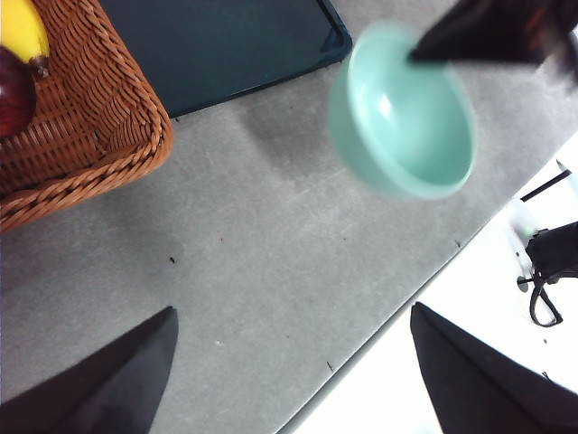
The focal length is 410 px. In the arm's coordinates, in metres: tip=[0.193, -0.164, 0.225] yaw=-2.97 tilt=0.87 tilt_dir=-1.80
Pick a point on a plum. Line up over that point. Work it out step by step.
Plum: at (13, 90)
Spot straight below the gripper: (178, 368)
Offset right in the image ≈ -0.126 m
Offset up in the image ≈ 0.147 m
Image right, in the arm's axes = (cos(yaw), sin(yaw)) = (cos(-2.97), sin(-2.97)) = (-0.985, -0.171)
Image up, in the arm's axes = (-sin(yaw), cos(yaw)) = (0.171, -0.985)
Move = offset right · image right + offset up · image up = -0.126 · (-0.985, -0.171) + 0.147 · (0.171, -0.985) = (0.149, -0.123) m
Goal = tip + move = (0.193, -0.164) + (0.149, -0.123) = (0.342, -0.287) m
Length of the move = √(0.149² + (-0.123)²) = 0.193 m
Lined up already (within 0.02 m)? 0.193 ≥ 0.02, so no
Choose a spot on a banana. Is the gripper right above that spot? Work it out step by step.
Banana: at (22, 27)
Spot straight below the gripper: (178, 368)
Offset right in the image ≈ -0.135 m
Offset up in the image ≈ 0.200 m
Image right, in the arm's axes = (cos(yaw), sin(yaw)) = (cos(-2.97), sin(-2.97)) = (-0.985, -0.171)
Image up, in the arm's axes = (-sin(yaw), cos(yaw)) = (0.171, -0.985)
Move = offset right · image right + offset up · image up = -0.135 · (-0.985, -0.171) + 0.200 · (0.171, -0.985) = (0.167, -0.174) m
Goal = tip + move = (0.193, -0.164) + (0.167, -0.174) = (0.360, -0.338) m
Length of the move = √(0.167² + (-0.174)²) = 0.241 m
Lined up (within 0.02 m)? 0.241 ≥ 0.02, so no
